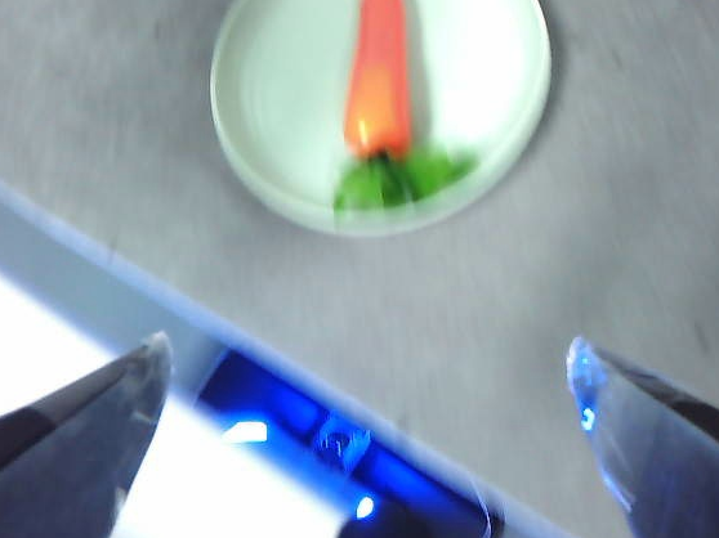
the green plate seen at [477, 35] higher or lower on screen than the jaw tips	higher
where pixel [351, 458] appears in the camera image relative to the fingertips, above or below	below
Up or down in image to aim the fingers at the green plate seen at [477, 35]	up
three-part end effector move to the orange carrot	right: 0 cm, then up: 2 cm, then forward: 20 cm
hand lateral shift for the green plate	right: 6 cm
